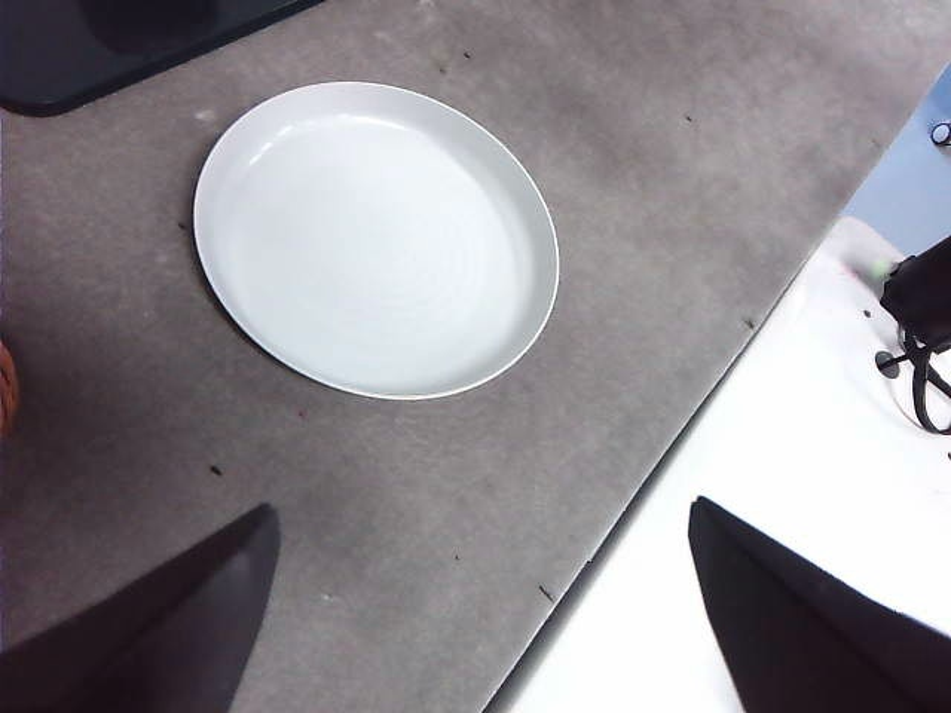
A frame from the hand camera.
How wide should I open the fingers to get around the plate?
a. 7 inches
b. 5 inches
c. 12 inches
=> a
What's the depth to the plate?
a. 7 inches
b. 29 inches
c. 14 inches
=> c
